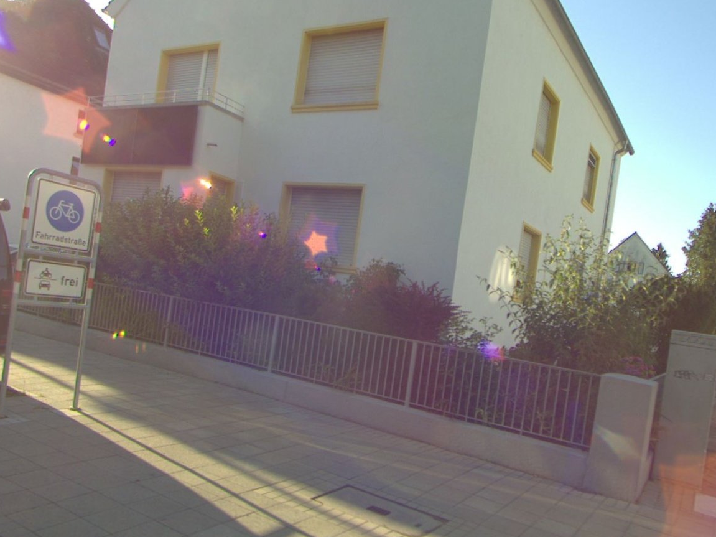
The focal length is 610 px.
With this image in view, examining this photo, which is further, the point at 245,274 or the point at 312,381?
the point at 245,274

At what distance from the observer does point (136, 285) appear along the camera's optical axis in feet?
32.1

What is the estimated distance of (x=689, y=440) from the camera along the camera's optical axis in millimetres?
6589

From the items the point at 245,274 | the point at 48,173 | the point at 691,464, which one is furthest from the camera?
the point at 48,173

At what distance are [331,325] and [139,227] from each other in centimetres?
355

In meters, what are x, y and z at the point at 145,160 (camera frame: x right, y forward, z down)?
(-4.35, 12.87, -2.12)

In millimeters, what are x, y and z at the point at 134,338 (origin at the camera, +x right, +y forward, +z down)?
(-3521, 9745, 1066)

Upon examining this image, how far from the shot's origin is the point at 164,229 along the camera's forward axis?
30.9 feet

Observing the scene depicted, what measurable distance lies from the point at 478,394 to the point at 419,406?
0.83 meters

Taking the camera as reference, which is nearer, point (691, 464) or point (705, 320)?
point (691, 464)

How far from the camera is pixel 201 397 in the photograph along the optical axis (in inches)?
301

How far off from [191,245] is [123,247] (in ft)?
4.28

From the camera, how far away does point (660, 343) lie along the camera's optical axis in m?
16.1

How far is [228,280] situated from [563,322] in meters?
4.72

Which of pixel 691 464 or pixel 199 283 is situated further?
pixel 199 283

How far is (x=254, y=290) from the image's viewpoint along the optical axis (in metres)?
8.82

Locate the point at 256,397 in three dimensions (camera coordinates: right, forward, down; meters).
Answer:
(-1.34, 8.05, 1.64)

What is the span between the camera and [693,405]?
6631 millimetres

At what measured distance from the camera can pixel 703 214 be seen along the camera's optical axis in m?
55.2

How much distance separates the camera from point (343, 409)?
736cm

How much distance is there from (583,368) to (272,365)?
399cm

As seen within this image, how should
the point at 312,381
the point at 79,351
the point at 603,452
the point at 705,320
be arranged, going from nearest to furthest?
the point at 603,452 < the point at 312,381 < the point at 79,351 < the point at 705,320

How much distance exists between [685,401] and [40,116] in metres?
23.8
